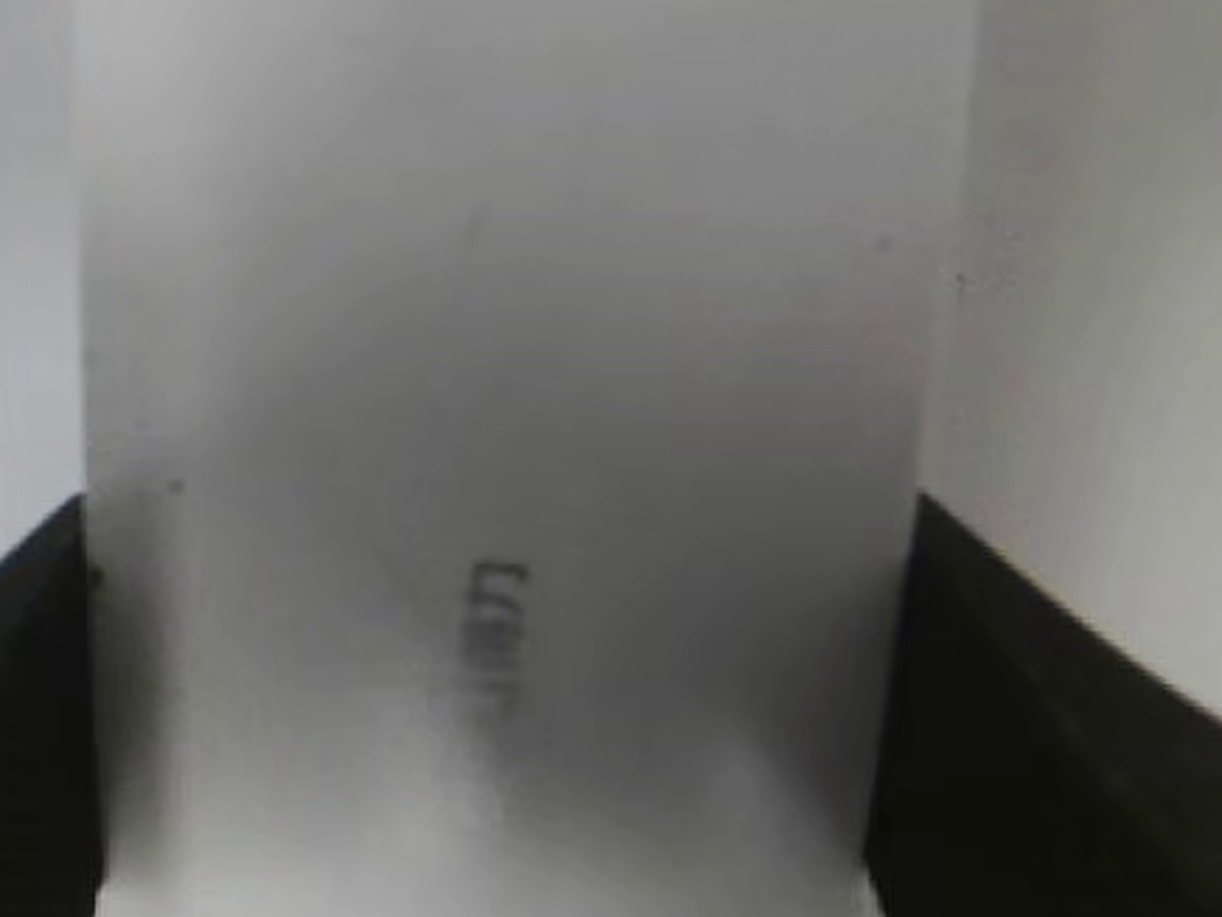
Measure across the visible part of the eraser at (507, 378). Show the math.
Real size ≈ 5.9 cm
Edge pixels: (88, 378), (923, 378)
Size in the image = 923 - 88 = 835 px
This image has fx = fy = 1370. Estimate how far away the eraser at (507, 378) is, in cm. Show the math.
Distance = focal length · real size / size in the image = 1370 · 5.9 / 835 = 9.7 cm
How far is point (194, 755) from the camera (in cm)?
10.2
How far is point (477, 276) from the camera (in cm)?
9.4
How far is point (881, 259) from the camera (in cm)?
9.4
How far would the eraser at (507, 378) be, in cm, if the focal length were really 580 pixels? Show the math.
Distance = focal length · real size / size in the image = 580 · 5.9 / 835 = 4.1 cm
